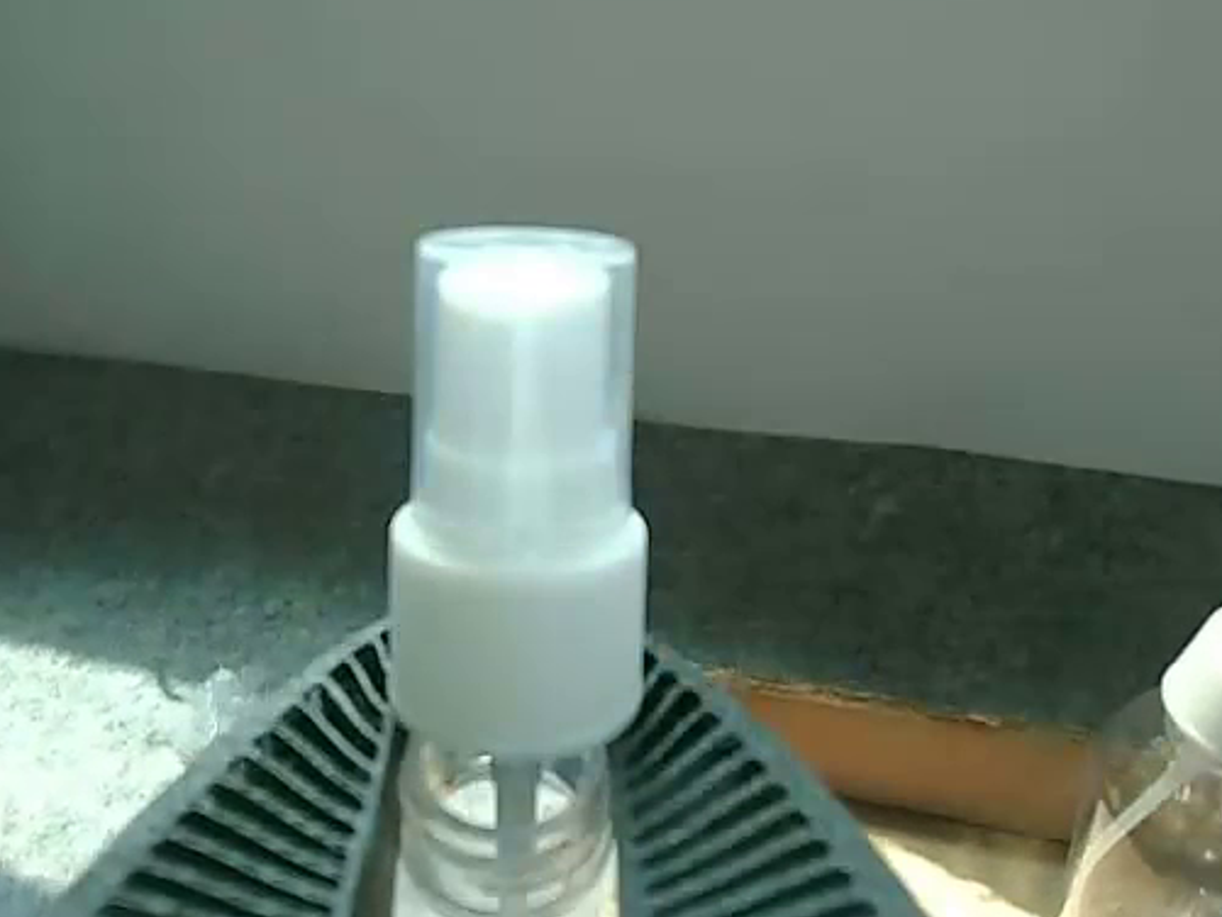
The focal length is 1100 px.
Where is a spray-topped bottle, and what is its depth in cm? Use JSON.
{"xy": [520, 537], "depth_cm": 8.4}
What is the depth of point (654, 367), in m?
0.421
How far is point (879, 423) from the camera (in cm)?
40.2
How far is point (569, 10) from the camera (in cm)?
33.8
